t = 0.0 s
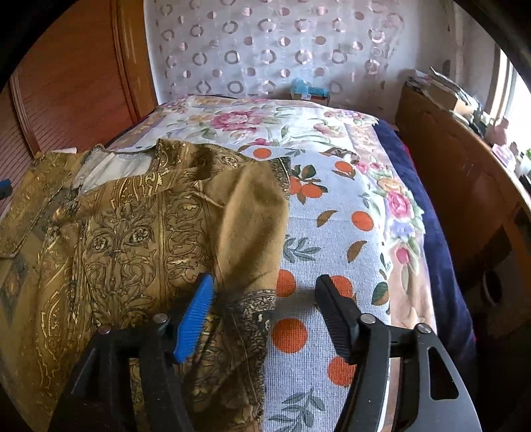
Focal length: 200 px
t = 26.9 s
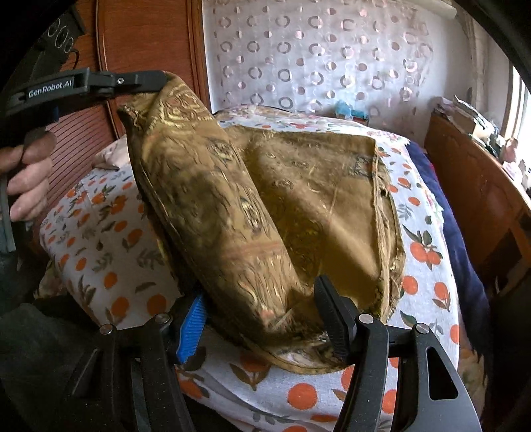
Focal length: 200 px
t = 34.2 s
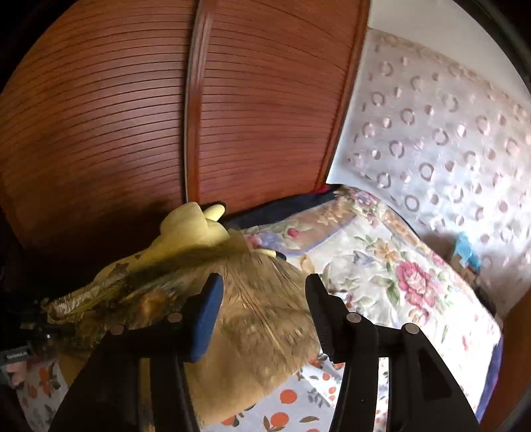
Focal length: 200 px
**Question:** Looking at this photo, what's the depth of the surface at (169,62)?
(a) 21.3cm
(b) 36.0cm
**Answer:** b

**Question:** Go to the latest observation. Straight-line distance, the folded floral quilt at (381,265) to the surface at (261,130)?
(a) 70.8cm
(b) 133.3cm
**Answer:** a

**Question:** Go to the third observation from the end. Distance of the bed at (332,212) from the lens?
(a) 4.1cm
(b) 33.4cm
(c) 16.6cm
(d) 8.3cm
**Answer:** c

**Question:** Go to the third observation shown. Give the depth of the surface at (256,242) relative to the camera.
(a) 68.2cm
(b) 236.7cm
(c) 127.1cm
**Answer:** a

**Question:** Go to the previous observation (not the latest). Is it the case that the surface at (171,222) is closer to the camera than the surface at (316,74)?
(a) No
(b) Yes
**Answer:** b

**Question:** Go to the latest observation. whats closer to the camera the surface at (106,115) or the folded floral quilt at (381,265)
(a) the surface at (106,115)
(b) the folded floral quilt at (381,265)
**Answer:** a

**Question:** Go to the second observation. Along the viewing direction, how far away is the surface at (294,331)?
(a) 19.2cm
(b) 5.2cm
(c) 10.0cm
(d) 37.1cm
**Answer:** c

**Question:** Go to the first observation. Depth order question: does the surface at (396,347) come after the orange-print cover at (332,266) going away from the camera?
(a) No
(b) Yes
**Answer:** a

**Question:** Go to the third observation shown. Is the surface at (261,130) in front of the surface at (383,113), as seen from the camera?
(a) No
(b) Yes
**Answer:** b

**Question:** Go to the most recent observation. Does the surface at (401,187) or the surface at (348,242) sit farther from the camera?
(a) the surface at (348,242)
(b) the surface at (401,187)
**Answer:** b

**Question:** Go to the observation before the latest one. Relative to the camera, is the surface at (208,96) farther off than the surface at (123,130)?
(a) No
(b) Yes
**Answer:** b

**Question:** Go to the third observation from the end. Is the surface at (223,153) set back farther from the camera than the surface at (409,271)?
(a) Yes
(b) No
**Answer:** b

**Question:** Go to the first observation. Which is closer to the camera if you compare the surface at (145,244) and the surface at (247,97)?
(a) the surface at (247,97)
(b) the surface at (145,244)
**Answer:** b

